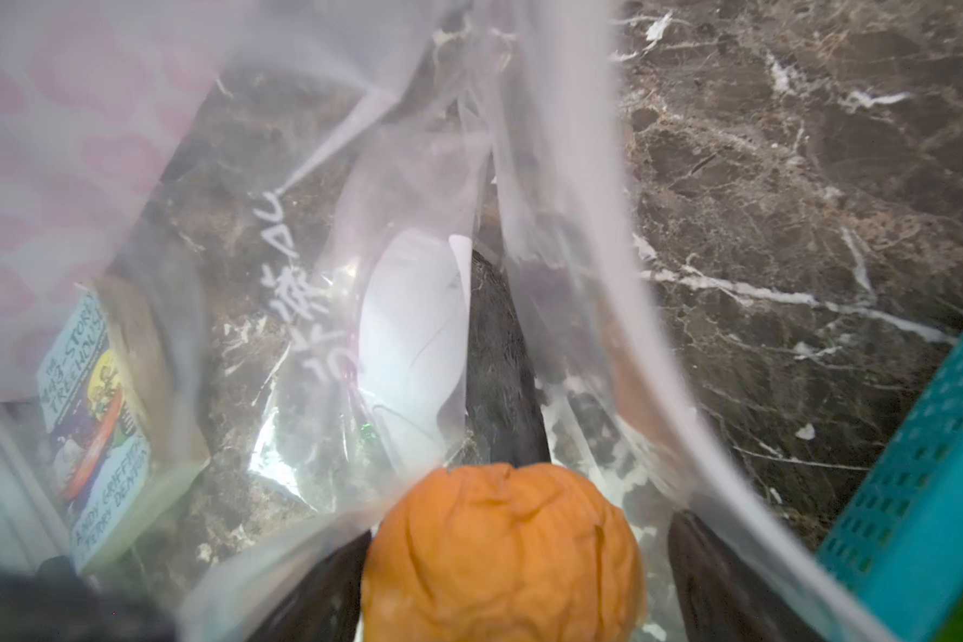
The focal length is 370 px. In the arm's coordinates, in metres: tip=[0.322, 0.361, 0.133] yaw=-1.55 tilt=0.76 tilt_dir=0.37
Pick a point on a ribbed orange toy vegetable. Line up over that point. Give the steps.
Ribbed orange toy vegetable: pixel (503, 563)
Going straight down, the gripper lands at: (513, 533)
Error right in the image ≈ 0.002 m
Error up in the image ≈ -0.001 m
Image right, in the arm's axes = (cos(yaw), sin(yaw)) = (cos(-1.55), sin(-1.55)) = (0.021, -1.000)
Image up, in the arm's axes = (-sin(yaw), cos(yaw)) = (1.000, 0.021)
Move = error right · image right + error up · image up = 0.002 · (0.021, -1.000) + (-0.001) · (1.000, 0.021) = (-0.001, -0.002) m
New position = tip + move = (0.322, 0.361) + (-0.001, -0.002) = (0.321, 0.359) m
Length of the move = √((-0.001)² + (-0.002)²) = 0.002 m
Already lined up (within 0.02 m)? 0.002 < 0.02, so yes
